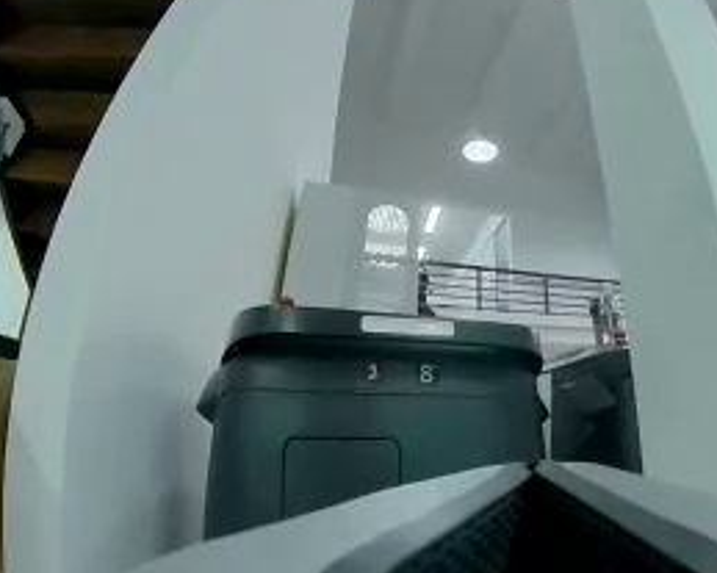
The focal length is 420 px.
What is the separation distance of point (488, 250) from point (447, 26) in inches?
135.34

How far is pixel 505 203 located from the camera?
666.5cm

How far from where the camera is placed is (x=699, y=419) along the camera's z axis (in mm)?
393

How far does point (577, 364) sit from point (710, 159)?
0.617 m

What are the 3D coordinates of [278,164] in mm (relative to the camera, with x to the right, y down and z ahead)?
(-296, -424, 1518)

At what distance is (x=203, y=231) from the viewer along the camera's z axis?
3.009 ft

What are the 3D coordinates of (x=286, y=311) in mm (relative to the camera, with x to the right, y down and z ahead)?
(-97, 33, 588)

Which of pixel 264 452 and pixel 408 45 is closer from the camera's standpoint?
pixel 264 452

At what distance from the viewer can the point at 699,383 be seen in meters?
0.397

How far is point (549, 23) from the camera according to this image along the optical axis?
160.92 inches

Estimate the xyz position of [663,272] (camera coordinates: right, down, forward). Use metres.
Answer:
(0.427, -0.017, 0.486)

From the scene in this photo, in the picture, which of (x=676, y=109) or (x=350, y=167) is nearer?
(x=676, y=109)

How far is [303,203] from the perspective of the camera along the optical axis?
1868 mm

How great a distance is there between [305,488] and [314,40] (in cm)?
172.6

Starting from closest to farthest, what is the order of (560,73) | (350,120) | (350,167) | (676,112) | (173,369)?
(676,112) < (173,369) < (560,73) < (350,120) < (350,167)

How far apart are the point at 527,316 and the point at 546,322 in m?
0.302

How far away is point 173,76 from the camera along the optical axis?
673 millimetres

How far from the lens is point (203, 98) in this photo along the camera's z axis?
787 millimetres

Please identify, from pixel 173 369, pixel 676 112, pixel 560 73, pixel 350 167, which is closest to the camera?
pixel 676 112

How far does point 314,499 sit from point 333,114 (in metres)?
2.690

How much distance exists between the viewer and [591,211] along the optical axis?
609.0 centimetres

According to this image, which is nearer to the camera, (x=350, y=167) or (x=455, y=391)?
(x=455, y=391)

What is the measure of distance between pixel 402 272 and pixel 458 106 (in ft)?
14.675
